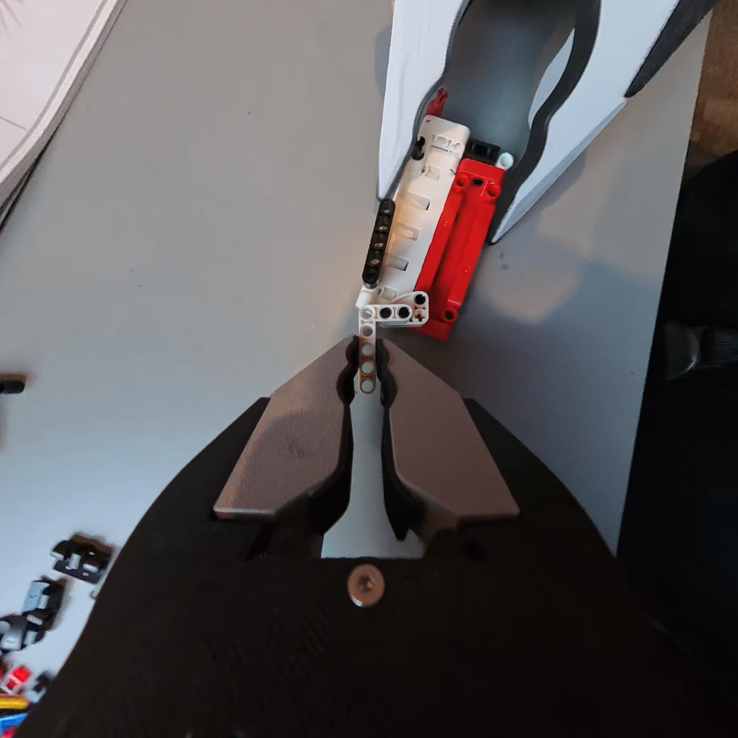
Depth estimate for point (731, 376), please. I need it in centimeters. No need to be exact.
Roughly 14 centimeters.
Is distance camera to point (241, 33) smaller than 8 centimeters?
No.
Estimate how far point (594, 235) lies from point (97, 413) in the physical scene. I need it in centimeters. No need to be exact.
Roughly 27 centimeters.
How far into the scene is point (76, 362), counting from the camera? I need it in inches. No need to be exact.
Roughly 6 inches.
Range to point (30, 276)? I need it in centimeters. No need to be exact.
Roughly 16 centimeters.
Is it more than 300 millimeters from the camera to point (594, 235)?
No.
